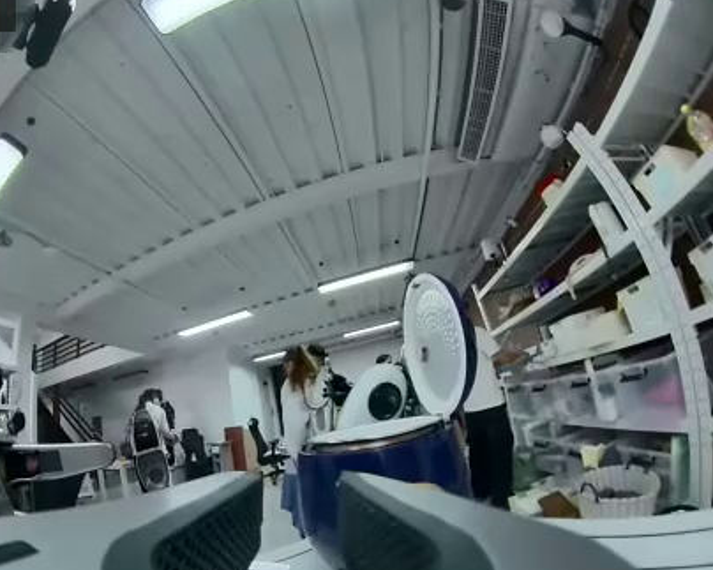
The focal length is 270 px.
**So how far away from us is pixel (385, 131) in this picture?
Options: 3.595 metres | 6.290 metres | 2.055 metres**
2.055 metres

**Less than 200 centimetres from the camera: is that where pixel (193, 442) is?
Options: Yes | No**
No

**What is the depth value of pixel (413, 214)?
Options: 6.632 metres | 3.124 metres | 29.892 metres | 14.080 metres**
3.124 metres

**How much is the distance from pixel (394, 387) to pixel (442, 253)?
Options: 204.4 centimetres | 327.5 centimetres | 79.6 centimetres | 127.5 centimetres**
327.5 centimetres

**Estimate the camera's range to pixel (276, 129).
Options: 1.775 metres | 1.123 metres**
1.775 metres

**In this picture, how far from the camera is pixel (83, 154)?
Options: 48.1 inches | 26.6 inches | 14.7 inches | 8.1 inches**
48.1 inches

